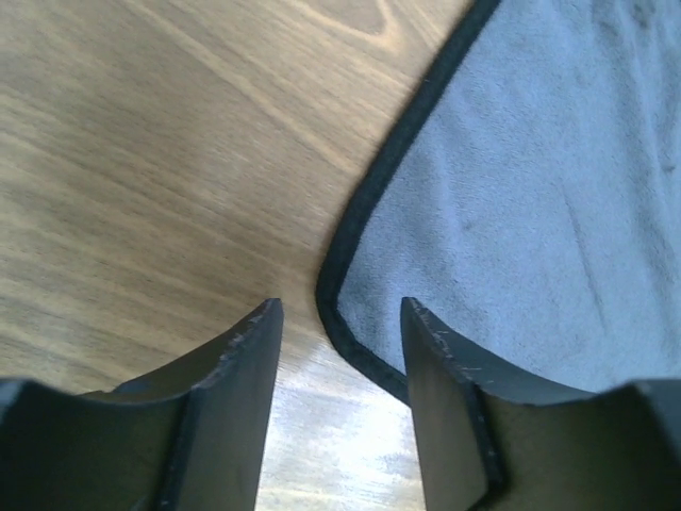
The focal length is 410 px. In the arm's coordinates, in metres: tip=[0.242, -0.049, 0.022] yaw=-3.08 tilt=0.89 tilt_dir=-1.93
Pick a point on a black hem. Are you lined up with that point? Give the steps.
Black hem: pixel (358, 356)
Where the gripper would land if lowered straight down: (323, 295)
Offset right in the picture ≈ 0.015 m
Offset up in the picture ≈ -0.027 m
Picture right, in the arm's axes = (cos(yaw), sin(yaw)) = (cos(-3.08), sin(-3.08)) = (-0.998, -0.062)
Picture up, in the arm's axes = (-sin(yaw), cos(yaw)) = (0.062, -0.998)
Move = offset right × picture right + offset up × picture up = 0.015 × (-0.998, -0.062) + (-0.027) × (0.062, -0.998) = (-0.017, 0.026) m
New position = tip + move = (0.242, -0.049) + (-0.017, 0.026) = (0.225, -0.023) m
Distance to move = √((-0.017)² + 0.026²) = 0.031 m
Lined up (within 0.02 m)? 0.031 ≥ 0.02, so no
